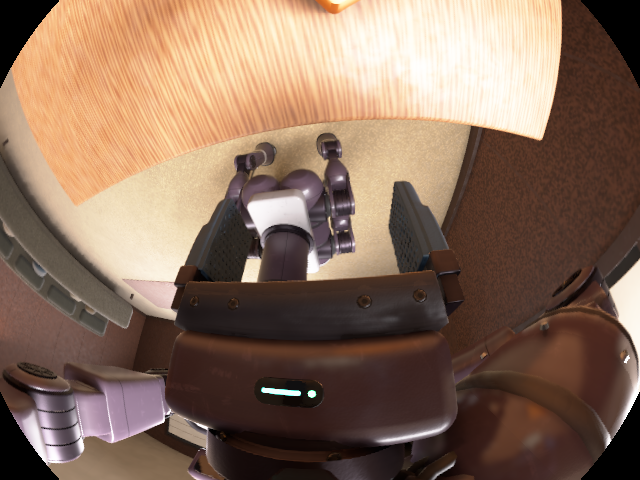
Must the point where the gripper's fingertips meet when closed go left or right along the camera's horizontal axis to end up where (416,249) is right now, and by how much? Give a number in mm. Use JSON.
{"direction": "right", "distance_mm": 44}

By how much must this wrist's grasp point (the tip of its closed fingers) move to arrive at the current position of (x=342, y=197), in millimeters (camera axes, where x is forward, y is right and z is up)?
(577, 80, 126)

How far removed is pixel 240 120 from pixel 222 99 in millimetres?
45

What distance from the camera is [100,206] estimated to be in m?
1.33

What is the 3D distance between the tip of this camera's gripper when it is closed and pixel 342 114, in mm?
216

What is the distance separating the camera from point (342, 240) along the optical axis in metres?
0.88

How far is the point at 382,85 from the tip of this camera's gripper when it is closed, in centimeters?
23.6

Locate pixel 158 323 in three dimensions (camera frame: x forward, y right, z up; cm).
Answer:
(395.2, -401.0, -207.3)

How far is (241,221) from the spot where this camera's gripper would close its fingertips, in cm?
4.7

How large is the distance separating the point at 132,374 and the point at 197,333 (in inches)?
15.20

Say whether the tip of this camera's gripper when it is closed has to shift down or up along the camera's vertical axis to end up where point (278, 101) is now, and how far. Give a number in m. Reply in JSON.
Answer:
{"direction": "up", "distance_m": 0.177}

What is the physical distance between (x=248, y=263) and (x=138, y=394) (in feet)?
5.96

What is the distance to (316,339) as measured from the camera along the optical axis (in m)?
0.06

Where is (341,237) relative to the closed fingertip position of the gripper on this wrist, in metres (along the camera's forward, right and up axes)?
(0.752, 0.093, -0.007)

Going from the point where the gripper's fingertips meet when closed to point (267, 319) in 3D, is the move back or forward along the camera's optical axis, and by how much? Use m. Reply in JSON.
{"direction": "back", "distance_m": 0.068}

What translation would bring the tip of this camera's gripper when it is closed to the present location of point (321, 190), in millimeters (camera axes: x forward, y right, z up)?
(569, 9, 148)

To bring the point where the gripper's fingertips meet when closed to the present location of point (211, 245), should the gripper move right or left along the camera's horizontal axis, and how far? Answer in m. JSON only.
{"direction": "left", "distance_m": 0.050}

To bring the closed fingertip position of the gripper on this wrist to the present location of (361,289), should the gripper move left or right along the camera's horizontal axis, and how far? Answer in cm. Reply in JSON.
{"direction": "right", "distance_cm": 1.7}

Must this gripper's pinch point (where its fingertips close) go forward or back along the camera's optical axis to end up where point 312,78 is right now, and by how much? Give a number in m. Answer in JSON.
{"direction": "forward", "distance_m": 0.098}

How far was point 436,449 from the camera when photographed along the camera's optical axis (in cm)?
4.5
